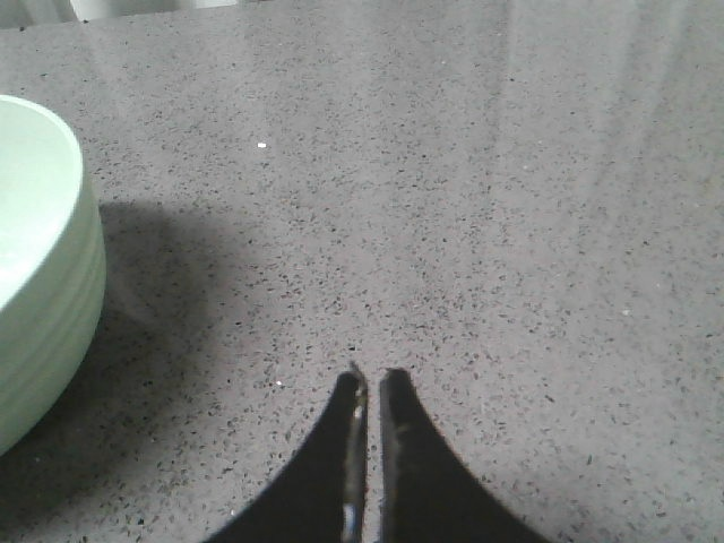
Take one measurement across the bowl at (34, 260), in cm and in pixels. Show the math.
True size ≈ 11.9 cm
Edges: (53, 113), (53, 403)
Size in pixels = 403 - 113 = 290 px
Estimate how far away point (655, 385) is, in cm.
23.4
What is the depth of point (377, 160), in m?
0.360
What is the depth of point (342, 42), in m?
0.480
